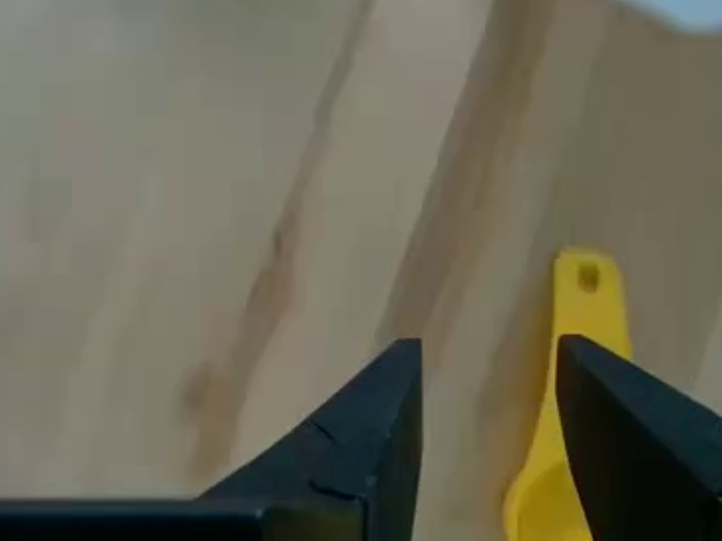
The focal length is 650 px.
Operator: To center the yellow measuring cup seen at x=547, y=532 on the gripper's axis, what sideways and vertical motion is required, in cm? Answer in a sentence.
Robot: Aligning the claw with the yellow measuring cup seen at x=547, y=532 in the gripper's frame takes 3.7 centimeters to the right and 13.3 centimeters down.
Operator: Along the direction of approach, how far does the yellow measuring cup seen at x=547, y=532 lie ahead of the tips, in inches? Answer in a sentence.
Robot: Projected onto the approach axis, the distance from the fingertips to the yellow measuring cup seen at x=547, y=532 comes to 4.1 inches.
